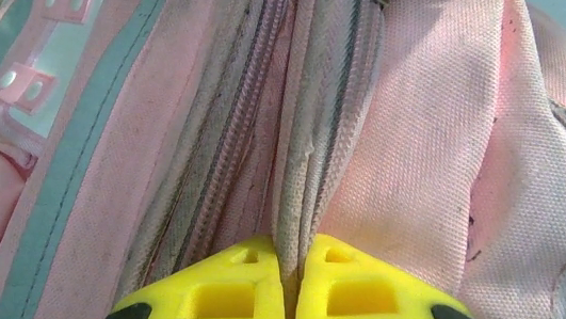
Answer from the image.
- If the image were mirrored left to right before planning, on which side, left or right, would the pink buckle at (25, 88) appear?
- right
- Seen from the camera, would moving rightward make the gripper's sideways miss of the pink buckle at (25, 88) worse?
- yes
